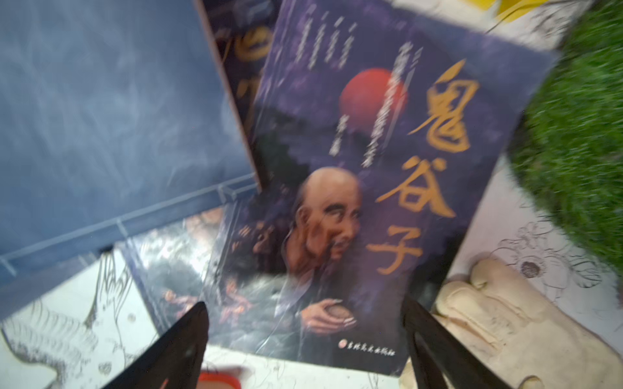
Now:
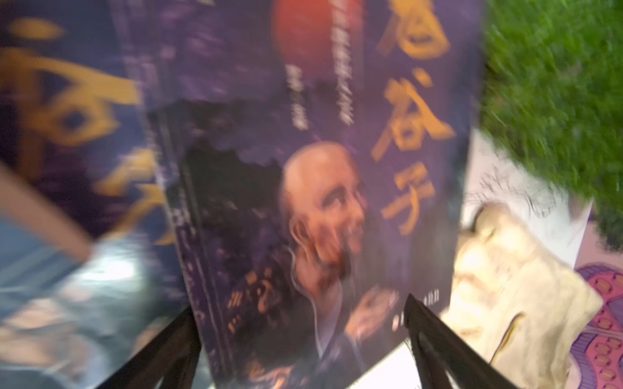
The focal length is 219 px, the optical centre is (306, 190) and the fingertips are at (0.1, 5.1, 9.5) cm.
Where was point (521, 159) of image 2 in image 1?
[560, 223]
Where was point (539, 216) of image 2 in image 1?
[579, 286]
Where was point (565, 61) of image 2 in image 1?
[610, 150]
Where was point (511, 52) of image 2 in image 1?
[555, 132]
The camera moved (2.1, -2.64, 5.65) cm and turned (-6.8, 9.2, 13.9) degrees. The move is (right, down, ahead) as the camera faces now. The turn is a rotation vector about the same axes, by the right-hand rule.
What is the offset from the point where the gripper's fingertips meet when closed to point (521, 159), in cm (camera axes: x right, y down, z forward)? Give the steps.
In image 1: (560, 223)
Lens distortion: small
Corrected for the turn = (560, 223) rotated by (6.8, -9.2, -13.9) degrees = (489, 145)
Parallax in x = 489 - 521 = -32 px
Pixels from centre = 489 - 306 = 183 px
Depth = (focal length * move right - pixels from centre * move ahead) / parallax = (219 * 2.1 - 183 * 5.65) / (-32) = (459.9 - 1033.95) / (-32) = -574.05 / (-32) = 17.9 cm
Right of the camera = (x - centre x) * depth / focal length = (521 - 306) * 17.9 / 219 = 17.6 cm
Down from the camera = (y - centre y) * depth / focal length = (159 - 190) * 17.9 / 219 = -2.5 cm
From the fingertips = (right, down, depth) - fingertips = (17.6, -2.5, 17.9) - (0.1, 5.1, 9.5) = (17.5, -7.6, 8.4) cm
If I closed now, would that point be between the fingertips? no
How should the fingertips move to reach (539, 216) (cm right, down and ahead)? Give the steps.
In image 1: (579, 286)
Lens distortion: small
Corrected for the turn = (579, 286) rotated by (6.8, -9.2, -13.9) degrees = (508, 193)
Parallax in x = 508 - 539 = -31 px
Pixels from centre = 508 - 306 = 202 px
Depth = (focal length * move right - pixels from centre * move ahead) / parallax = (219 * 2.1 - 202 * 5.65) / (-31) = (459.9 - 1141.3) / (-31) = -681.4 / (-31) = 22.0 cm
Right of the camera ~ 23.5 cm
Down from the camera ~ 2.4 cm
From the fingertips = (right, down, depth) - fingertips = (23.5, 2.4, 22.0) - (0.1, 5.1, 9.5) = (23.4, -2.7, 12.5) cm
If I closed now, would that point be between the fingertips? no
